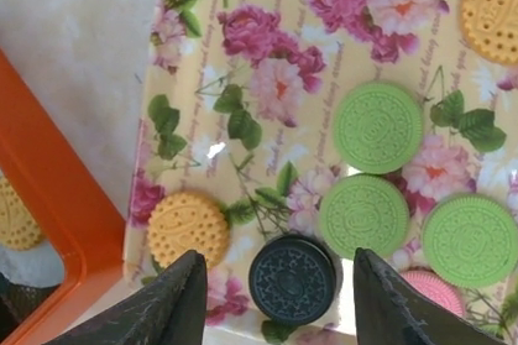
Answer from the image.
1. When the black cookie located at (292, 278) is pulled away from the orange cookie located at (186, 229), which side of the black cookie located at (292, 278) goes last, left or right?
Left
2. If the black cookie located at (292, 278) were exchanged with the orange cookie located at (186, 229), would the black cookie located at (292, 278) have to travel rightward in the camera's view?
No
